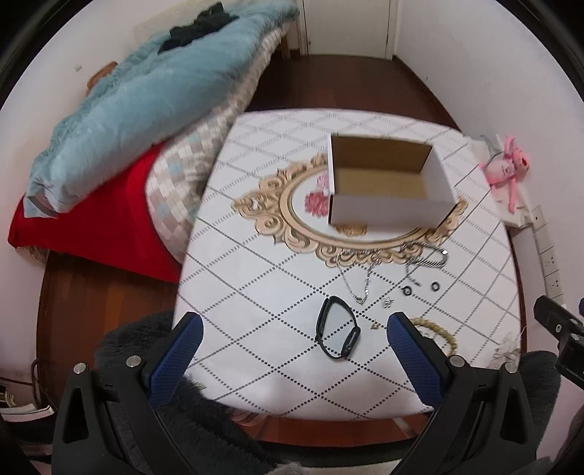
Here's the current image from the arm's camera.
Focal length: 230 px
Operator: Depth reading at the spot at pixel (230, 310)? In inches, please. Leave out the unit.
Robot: 11.0
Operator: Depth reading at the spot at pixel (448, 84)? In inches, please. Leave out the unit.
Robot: 33.9
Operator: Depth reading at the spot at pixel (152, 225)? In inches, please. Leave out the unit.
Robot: 14.5
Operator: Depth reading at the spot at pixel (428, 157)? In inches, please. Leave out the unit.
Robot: 11.9
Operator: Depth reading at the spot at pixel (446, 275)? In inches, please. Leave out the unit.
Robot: 10.6
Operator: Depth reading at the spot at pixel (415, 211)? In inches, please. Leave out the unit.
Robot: 10.4
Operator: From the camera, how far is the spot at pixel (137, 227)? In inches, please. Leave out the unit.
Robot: 14.6
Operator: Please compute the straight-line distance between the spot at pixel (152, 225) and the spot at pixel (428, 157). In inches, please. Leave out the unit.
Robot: 20.2
